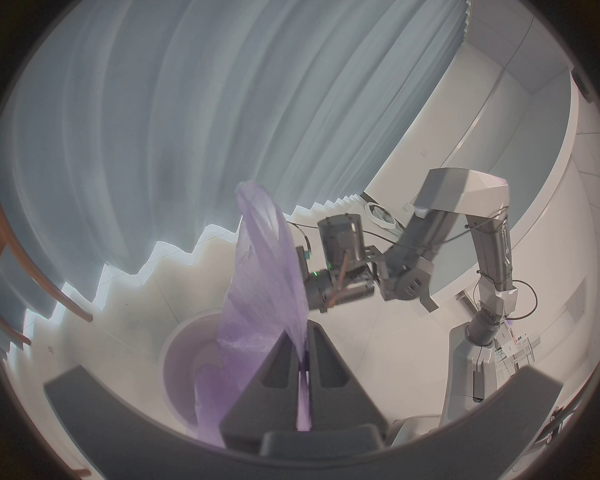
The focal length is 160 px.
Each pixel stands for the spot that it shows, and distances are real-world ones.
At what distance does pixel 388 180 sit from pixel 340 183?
1.027 metres

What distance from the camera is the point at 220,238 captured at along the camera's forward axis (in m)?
0.665

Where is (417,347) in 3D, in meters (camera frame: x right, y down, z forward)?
(0.690, 0.629, 0.714)

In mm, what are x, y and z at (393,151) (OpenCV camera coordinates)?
(1124, -1071, 1618)

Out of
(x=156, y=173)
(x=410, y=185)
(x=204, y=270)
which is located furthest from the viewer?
(x=410, y=185)

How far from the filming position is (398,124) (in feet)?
3.644

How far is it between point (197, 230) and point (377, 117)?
3.844 ft

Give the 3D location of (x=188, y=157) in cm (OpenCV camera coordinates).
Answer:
(-27.7, -20.8, 32.7)

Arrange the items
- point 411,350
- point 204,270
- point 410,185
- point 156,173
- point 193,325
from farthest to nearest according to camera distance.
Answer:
point 410,185, point 411,350, point 204,270, point 156,173, point 193,325

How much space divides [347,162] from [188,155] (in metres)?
0.936

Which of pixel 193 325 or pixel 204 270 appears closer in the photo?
pixel 193 325

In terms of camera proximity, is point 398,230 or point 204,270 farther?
point 398,230

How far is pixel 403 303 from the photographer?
92.9 centimetres

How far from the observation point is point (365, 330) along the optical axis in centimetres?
66.7

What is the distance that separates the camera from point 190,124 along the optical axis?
0.288m

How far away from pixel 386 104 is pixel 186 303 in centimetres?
143.3

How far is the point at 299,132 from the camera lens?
0.548 metres

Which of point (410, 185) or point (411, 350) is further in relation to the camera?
point (410, 185)

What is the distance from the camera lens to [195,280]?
1.620 feet

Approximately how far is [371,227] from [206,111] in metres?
1.567

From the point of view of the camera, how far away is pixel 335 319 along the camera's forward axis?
0.653 metres

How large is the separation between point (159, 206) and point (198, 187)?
0.154 meters

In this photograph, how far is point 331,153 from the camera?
78.1 centimetres
